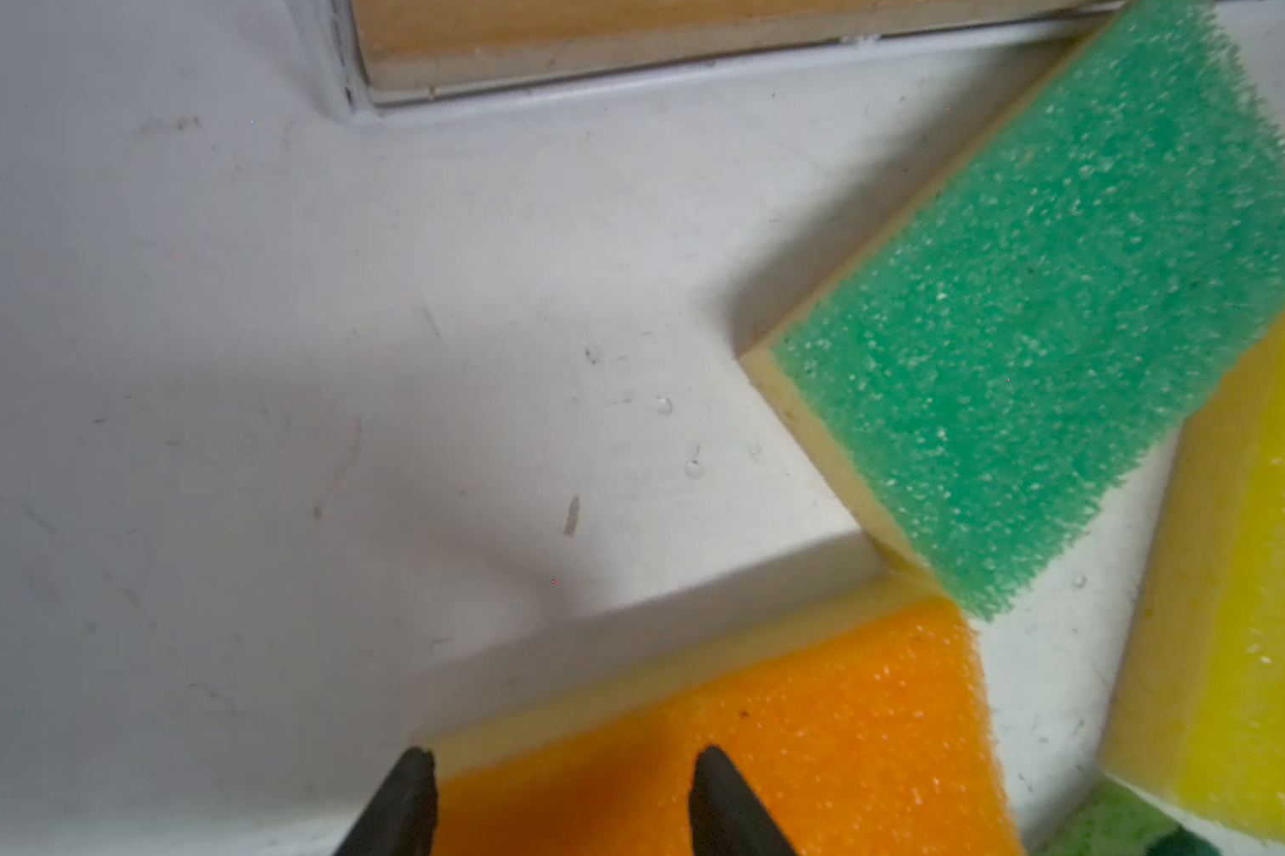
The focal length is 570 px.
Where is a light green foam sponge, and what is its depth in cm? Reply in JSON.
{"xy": [1046, 313], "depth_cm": 11.6}
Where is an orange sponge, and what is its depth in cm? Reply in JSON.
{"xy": [848, 726], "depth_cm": 11.1}
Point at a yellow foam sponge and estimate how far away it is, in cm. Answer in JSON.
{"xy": [1226, 764], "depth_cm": 12.2}
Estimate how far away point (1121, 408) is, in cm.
11.7
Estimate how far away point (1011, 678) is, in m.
0.14
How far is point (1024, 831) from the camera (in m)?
0.14
